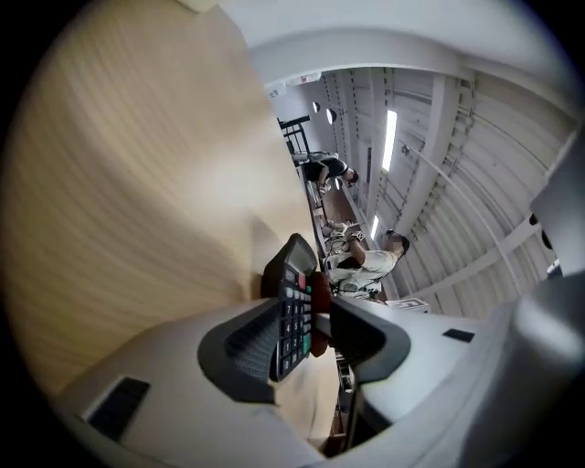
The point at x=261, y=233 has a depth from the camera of 14.9 cm.
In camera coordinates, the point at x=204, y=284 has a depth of 6.6 cm.
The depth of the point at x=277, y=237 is 18.8 cm.
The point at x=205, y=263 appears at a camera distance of 7.1 cm.
